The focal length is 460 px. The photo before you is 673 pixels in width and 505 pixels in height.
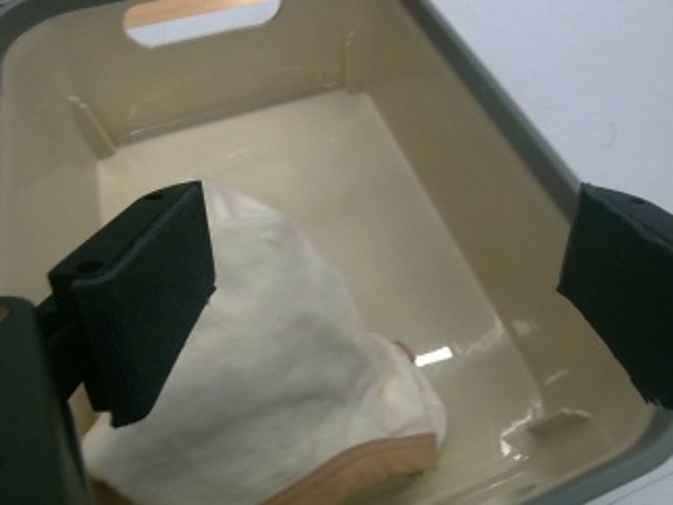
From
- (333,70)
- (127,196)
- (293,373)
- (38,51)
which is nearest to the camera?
(293,373)

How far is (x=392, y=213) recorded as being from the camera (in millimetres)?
250

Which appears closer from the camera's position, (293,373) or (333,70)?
(293,373)

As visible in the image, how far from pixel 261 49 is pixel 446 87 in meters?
0.124

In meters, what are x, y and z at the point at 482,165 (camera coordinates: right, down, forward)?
(0.063, -0.038, 0.193)

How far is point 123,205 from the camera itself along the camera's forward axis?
0.258m

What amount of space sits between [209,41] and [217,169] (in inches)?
2.80

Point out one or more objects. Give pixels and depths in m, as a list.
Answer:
- bin wall [480,179]: 0.199 m

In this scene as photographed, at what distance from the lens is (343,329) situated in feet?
0.498

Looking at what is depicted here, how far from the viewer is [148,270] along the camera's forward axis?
7.9 cm

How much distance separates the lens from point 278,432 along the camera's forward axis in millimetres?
126

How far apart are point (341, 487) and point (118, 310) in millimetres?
94

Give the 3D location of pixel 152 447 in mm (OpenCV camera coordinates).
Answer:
(-47, 50, 119)

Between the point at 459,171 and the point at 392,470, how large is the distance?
13.4 centimetres

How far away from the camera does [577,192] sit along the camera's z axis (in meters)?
0.148

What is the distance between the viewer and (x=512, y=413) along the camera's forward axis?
0.193 m

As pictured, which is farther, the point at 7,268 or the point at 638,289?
the point at 7,268

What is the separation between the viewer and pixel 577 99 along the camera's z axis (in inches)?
11.57
